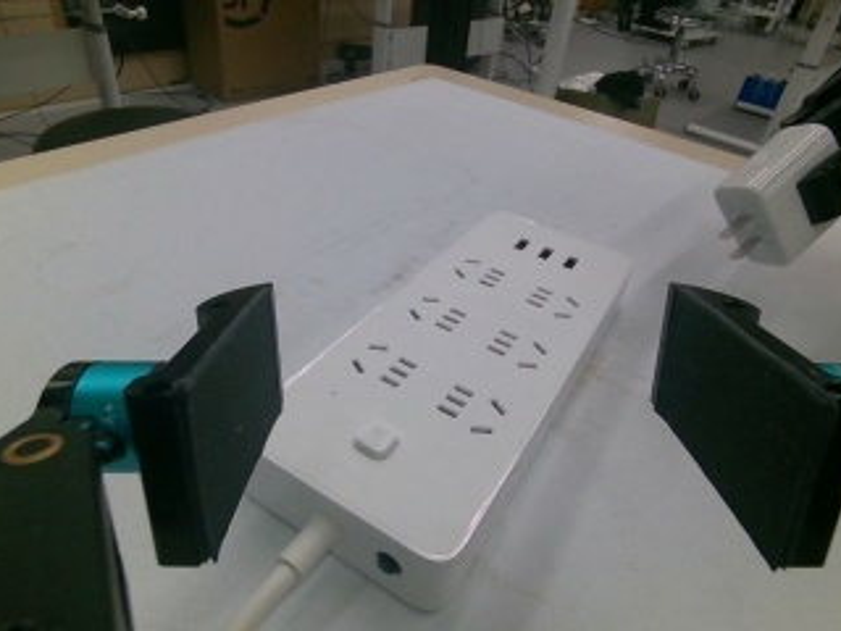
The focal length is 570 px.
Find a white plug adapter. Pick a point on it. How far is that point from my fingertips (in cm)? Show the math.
Where the fingertips would meet: at (466, 353), depth ≈ 11.4 cm
White plug adapter: at (771, 230), depth ≈ 25.9 cm
Forward = object depth - fingertip depth = 25.9 - 11.4 = 14.5 cm
Right of the fingertips ≈ 15.2 cm
Down from the fingertips ≈ -4.7 cm
Distance = √(forward² + right² + down²) = √(14.5² + 15.2² + (-4.7)²) = 21.5 cm
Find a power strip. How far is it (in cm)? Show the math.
Location: (424, 406)
Edges: (347, 333), (538, 443)
Apparent span = √((538 - 347)² + (443 - 333)²) = 220 px
Physical span ≈ 8.8 cm
Distance from the camera = focal length · physical span / apparent span = 570 · 8.8 / 220 = 22.8 cm
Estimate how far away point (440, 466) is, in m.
0.19
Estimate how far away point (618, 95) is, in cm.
233.3
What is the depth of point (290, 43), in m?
2.61
